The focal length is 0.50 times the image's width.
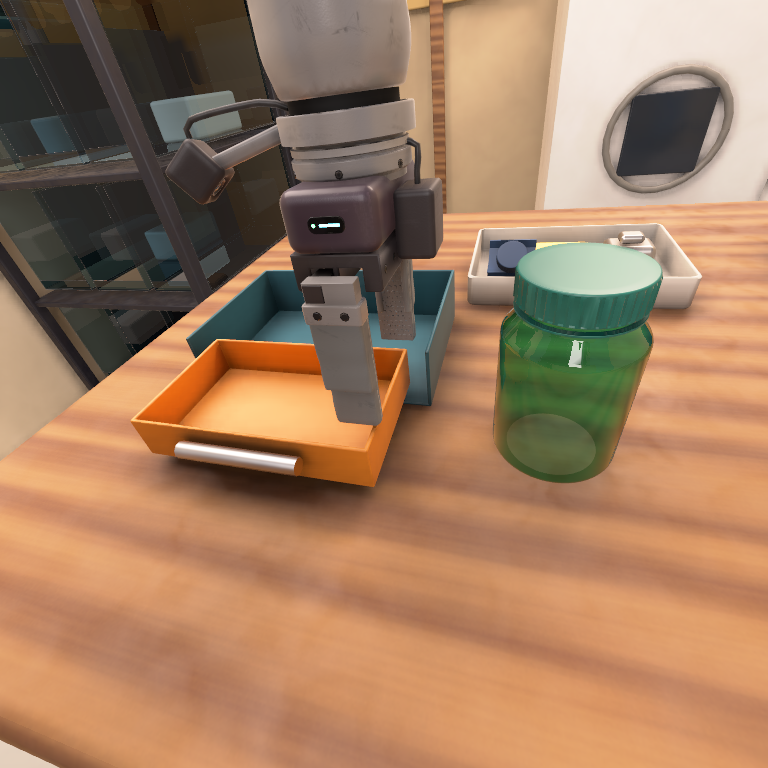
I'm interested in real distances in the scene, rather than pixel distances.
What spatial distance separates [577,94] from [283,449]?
6.301 feet

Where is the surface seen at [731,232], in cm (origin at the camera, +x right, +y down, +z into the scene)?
(46.2, -20.1, 53.0)

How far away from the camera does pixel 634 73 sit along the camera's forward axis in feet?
4.820

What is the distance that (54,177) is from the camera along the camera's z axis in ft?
3.912

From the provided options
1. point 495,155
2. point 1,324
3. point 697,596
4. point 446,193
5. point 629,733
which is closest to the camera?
point 629,733

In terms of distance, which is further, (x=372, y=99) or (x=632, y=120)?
(x=632, y=120)

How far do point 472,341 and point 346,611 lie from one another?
27.1 cm

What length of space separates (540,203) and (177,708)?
2.334 m

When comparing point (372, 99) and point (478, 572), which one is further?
point (478, 572)

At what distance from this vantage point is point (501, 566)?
0.725 ft

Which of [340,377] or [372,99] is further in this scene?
[340,377]

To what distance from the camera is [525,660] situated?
186mm

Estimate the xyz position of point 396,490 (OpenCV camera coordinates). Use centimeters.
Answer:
(0.8, 7.2, 26.9)

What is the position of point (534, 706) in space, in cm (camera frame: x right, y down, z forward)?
(6.5, 13.9, 17.2)

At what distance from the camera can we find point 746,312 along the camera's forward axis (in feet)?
1.258

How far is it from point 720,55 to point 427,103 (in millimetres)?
1472

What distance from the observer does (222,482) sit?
0.292 meters

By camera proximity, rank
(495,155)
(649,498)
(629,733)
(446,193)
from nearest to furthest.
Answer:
1. (629,733)
2. (649,498)
3. (495,155)
4. (446,193)

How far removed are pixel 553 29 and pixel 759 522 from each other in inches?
107.86

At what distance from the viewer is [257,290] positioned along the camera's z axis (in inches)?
17.72

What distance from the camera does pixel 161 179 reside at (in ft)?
3.596

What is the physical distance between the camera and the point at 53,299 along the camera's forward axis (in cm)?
154.6

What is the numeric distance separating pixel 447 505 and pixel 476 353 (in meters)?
0.172
